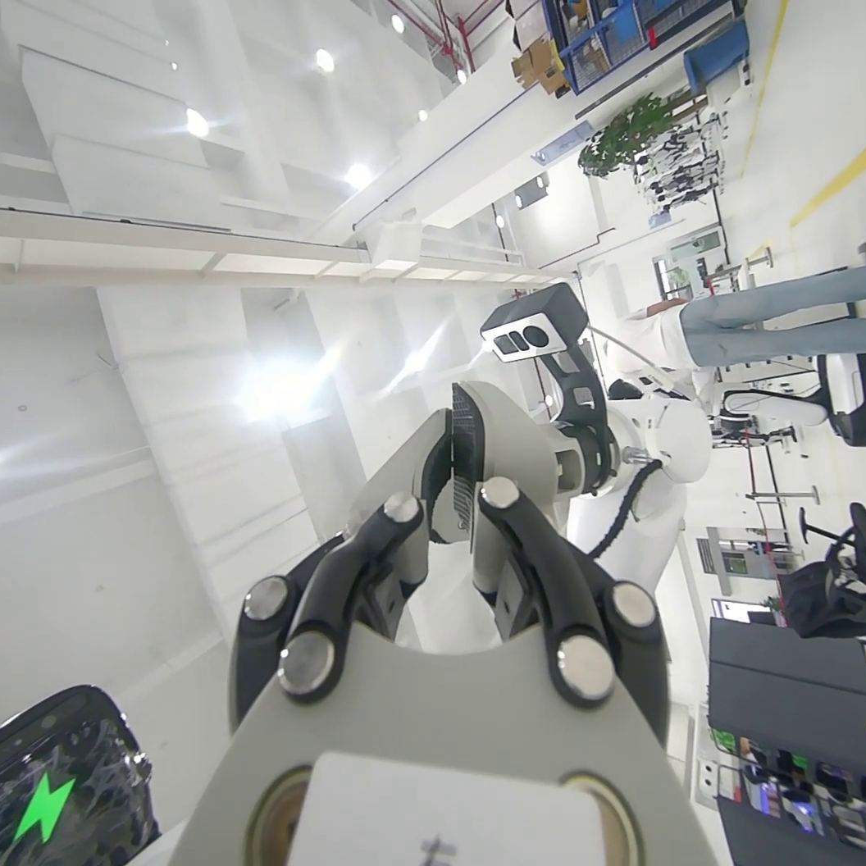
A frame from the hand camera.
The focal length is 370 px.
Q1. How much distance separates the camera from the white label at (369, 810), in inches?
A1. 1.8 in

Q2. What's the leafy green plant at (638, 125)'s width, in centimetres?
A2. 54.6 cm

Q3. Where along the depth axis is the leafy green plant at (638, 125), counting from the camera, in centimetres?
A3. 447.0 cm

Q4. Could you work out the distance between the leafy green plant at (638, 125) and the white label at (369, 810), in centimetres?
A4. 608.3 cm

